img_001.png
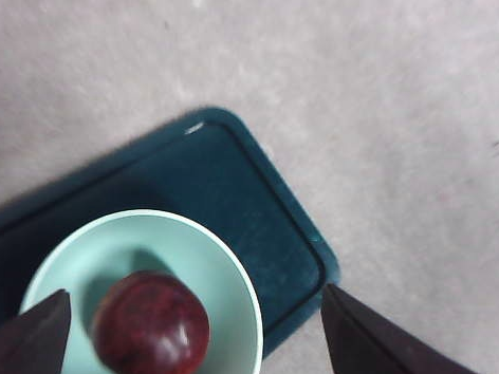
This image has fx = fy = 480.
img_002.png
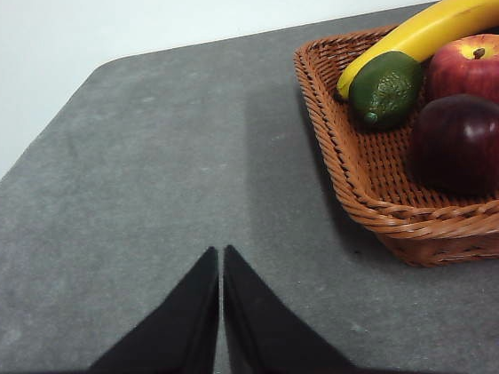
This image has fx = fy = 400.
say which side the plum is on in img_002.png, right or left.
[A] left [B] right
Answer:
[B] right
